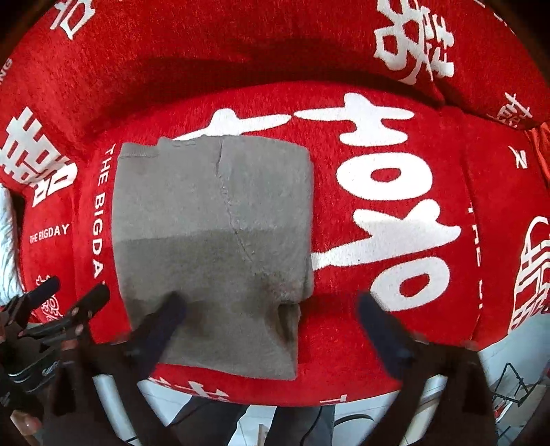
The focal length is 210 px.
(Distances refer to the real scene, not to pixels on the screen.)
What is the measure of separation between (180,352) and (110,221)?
0.216 meters

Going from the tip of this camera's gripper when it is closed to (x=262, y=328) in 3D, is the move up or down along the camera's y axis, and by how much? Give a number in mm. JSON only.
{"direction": "down", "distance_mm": 47}

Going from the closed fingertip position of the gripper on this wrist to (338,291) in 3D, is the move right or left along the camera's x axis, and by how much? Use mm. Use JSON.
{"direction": "right", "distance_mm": 66}

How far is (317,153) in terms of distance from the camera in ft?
0.719

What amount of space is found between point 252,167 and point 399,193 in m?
0.160

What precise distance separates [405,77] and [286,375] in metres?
0.378

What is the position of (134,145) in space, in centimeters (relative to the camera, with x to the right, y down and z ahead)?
(-17.3, -10.9, 21.0)

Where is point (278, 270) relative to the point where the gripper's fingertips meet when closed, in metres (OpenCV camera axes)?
(0.004, -0.004, 0.044)

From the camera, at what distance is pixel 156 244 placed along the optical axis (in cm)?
18.3

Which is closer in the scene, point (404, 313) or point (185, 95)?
point (404, 313)

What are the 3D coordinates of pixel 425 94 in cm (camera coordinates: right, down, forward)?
(22.9, -20.7, 20.1)

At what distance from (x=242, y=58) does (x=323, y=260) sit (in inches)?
10.05

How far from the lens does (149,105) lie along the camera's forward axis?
0.247 meters

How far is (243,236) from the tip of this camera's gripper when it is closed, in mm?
65

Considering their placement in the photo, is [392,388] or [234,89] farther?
[234,89]

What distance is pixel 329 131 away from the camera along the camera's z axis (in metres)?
0.222

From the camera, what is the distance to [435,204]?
19.3 cm

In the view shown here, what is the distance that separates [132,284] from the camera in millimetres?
181

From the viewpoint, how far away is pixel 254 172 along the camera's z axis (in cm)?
19.0

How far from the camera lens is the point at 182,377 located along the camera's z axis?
224mm

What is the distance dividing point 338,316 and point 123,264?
230mm

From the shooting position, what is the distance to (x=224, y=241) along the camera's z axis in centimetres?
18.0

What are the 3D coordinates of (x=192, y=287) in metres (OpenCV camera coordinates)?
(-0.072, 0.051, 0.178)

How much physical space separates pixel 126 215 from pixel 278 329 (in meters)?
0.193
